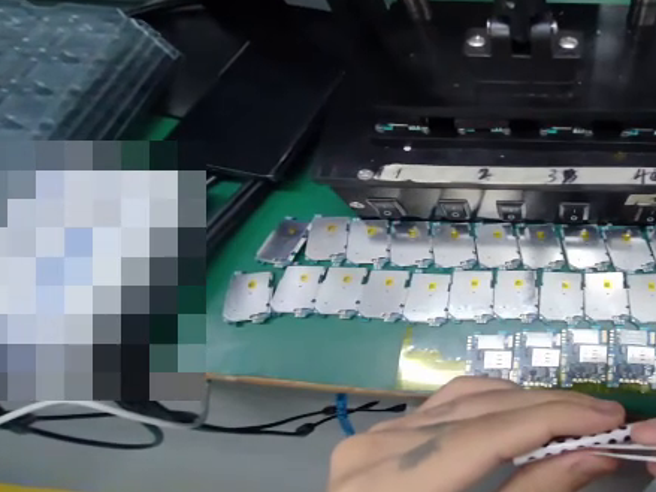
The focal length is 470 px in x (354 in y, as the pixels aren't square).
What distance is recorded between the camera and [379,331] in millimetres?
246

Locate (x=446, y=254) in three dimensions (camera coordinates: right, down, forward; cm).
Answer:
(5.9, 0.5, 25.0)

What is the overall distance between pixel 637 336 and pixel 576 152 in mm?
122

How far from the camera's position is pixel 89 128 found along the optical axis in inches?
13.78

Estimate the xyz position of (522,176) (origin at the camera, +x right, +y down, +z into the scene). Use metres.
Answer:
(0.082, -0.043, 0.201)

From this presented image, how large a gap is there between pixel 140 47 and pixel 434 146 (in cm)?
21.9

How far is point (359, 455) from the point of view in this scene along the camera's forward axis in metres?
0.153

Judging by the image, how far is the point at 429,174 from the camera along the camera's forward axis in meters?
0.220

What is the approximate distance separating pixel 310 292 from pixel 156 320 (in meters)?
0.101

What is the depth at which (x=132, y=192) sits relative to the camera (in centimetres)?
32.4

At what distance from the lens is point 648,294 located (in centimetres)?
19.2

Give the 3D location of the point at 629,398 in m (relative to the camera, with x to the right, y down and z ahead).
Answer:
(0.125, 0.092, 0.174)

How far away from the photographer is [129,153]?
0.325 m

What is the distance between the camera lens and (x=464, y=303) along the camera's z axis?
230 millimetres

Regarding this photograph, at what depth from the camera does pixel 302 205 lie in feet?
0.988
